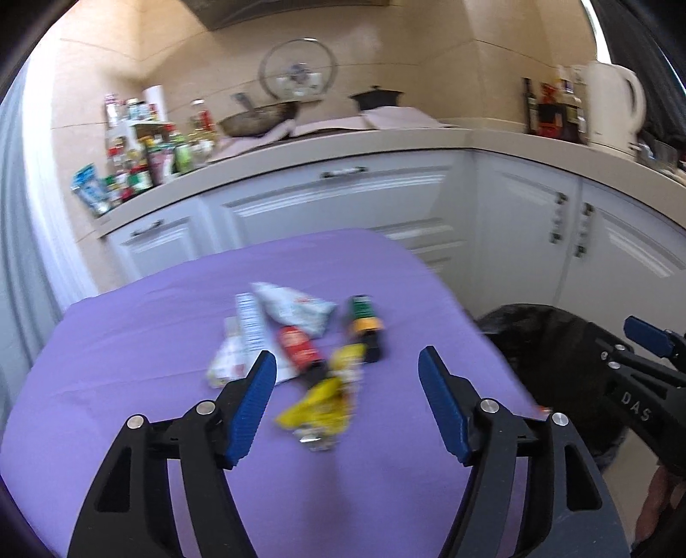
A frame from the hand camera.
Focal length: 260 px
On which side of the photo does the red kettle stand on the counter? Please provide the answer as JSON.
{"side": "right", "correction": "The kettle on the counter is white, not red."}
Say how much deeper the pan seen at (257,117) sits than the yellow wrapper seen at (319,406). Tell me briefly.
Roughly 51 cm farther from the camera.
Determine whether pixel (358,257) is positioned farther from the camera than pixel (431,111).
No
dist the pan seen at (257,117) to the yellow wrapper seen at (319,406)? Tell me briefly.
Around 85 cm, point to point.
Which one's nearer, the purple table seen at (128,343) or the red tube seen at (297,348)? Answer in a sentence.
The red tube is closer.
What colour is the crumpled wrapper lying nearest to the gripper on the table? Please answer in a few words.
Mostly yellow
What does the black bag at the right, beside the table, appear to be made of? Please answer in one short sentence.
It appears to be made of thin plastic.
